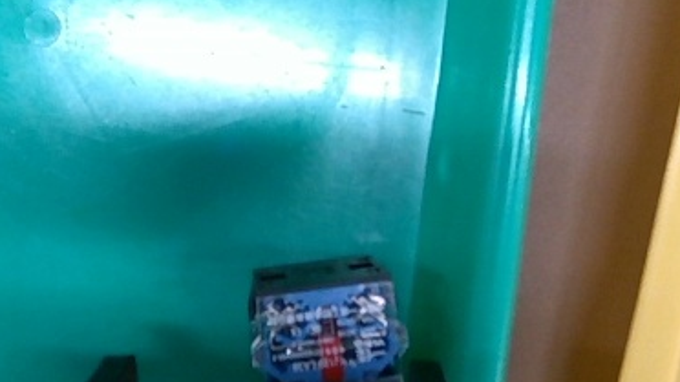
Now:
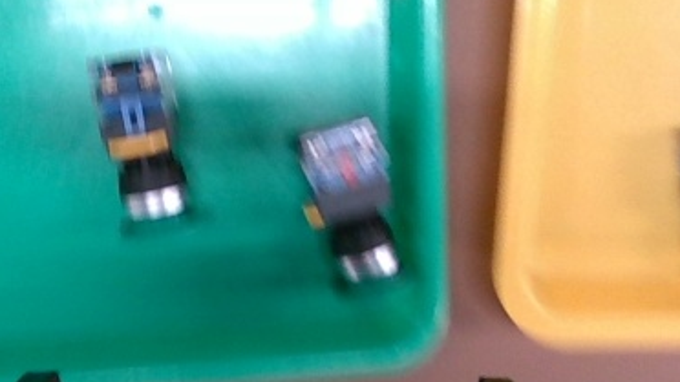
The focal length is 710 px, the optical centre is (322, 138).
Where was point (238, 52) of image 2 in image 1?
[175, 114]
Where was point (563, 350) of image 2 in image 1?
out of view
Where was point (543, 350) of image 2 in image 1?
out of view
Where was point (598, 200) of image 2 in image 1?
out of view
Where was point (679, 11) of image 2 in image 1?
out of view
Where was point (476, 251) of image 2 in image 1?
out of view
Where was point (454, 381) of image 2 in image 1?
out of view
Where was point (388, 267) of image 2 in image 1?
out of view
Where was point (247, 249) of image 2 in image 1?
out of view
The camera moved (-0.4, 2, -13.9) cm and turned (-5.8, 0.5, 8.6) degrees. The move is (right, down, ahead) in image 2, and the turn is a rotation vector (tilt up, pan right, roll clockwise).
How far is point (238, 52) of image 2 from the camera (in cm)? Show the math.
In image 1: (175, 114)
Lens distortion: small
With the camera's turn undone = (175, 114) rotated by (5.8, -0.5, -8.6) degrees = (160, 65)
Parallax in x = 160 − 238 = -78 px
Pixels from centre = 160 − 322 = -162 px
Depth = (focal length × move right − pixels from centre × move ahead) ÷ parallax = (710 × (-0.4) − (-162) × (-13.9)) ÷ (-78) = (-284 − 2251.8) ÷ (-78) = -2535.8 ÷ (-78) = 32.5 cm
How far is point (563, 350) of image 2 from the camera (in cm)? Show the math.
In image 1: out of view, so can't triangulate
Depth by eye ≈ 36.1 cm
